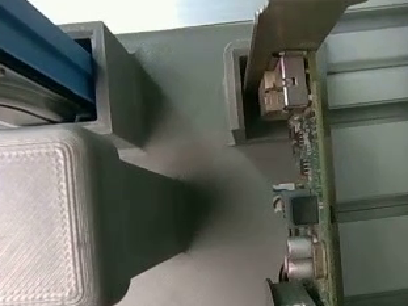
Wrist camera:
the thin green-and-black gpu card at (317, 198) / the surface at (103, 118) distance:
8 cm.
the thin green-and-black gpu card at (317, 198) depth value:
14 cm.
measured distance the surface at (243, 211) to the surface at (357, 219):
5 cm.
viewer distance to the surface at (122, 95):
20 cm.
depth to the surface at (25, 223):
8 cm.
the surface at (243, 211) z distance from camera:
21 cm.
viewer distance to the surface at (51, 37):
15 cm.
